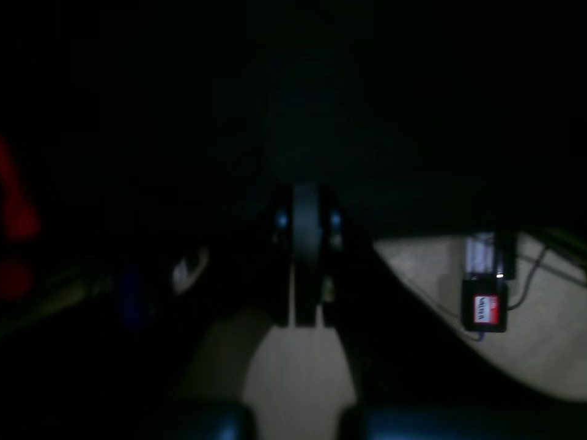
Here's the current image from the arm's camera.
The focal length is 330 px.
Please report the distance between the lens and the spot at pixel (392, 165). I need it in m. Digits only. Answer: 0.149
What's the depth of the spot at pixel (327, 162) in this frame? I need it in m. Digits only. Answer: 0.154
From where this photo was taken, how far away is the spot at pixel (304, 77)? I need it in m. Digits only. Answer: 0.147
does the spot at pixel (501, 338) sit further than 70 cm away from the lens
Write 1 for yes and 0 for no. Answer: 1
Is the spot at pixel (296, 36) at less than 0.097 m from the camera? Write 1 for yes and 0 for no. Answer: 0
